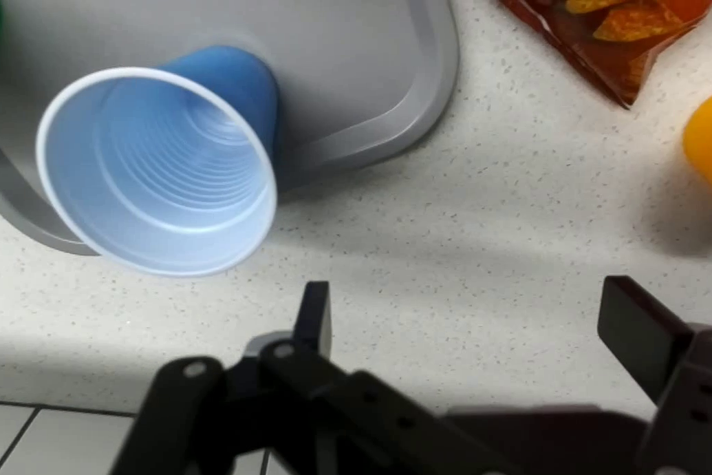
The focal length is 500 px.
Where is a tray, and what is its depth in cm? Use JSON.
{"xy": [358, 56], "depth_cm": 28.9}
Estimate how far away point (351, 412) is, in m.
0.086
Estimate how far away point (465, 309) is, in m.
0.391
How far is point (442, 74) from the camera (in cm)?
28.0
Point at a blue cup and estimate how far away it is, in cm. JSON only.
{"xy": [157, 135], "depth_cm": 25.8}
